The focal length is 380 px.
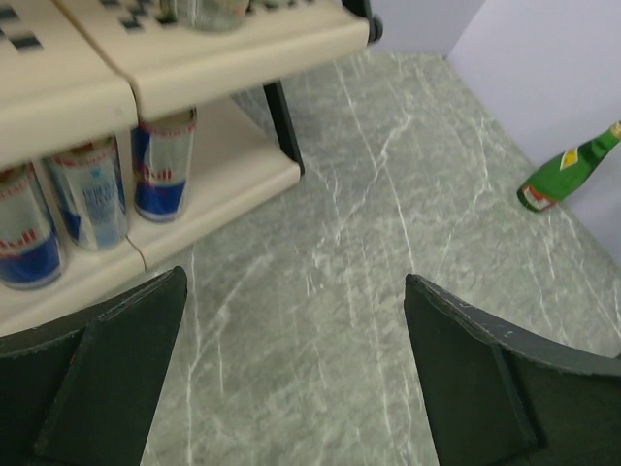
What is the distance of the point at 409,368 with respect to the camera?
1.435 feet

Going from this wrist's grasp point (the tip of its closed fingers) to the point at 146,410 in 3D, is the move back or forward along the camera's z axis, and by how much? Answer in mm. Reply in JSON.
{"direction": "back", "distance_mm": 34}

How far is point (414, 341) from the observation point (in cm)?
13.5

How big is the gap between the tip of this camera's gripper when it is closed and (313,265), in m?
0.319

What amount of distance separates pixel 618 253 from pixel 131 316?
87.5 cm

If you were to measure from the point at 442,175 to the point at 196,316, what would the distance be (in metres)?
0.477

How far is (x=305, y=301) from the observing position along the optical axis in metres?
0.437

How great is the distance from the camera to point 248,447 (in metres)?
0.340

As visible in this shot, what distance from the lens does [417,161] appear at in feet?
2.135

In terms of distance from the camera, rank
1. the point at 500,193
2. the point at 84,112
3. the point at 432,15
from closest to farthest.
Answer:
1. the point at 84,112
2. the point at 500,193
3. the point at 432,15

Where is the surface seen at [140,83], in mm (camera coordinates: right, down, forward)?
(-96, -87, 215)

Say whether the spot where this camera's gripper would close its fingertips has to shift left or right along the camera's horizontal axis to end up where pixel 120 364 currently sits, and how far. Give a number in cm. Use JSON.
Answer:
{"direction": "left", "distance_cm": 4.4}

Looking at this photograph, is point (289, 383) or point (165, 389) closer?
point (165, 389)

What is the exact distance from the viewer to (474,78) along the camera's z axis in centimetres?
88.4

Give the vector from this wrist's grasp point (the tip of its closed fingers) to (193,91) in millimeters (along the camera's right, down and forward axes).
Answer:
(-69, -110, 94)

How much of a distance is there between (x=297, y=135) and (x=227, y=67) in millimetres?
330

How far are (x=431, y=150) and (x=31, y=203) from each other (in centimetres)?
60.4

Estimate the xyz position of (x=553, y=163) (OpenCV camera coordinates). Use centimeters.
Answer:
(41.4, -12.2, 63.7)

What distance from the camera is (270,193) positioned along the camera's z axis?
0.484 m

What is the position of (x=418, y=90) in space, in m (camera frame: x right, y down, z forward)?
(0.226, -0.299, 0.782)

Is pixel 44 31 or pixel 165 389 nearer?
pixel 44 31

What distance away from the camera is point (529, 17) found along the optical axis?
765mm

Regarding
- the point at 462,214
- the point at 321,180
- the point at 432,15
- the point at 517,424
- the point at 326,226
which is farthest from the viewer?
the point at 432,15

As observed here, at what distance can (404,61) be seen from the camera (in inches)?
32.54

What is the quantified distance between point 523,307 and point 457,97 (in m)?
0.490

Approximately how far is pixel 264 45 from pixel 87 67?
0.402ft

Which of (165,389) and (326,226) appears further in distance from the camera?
(326,226)
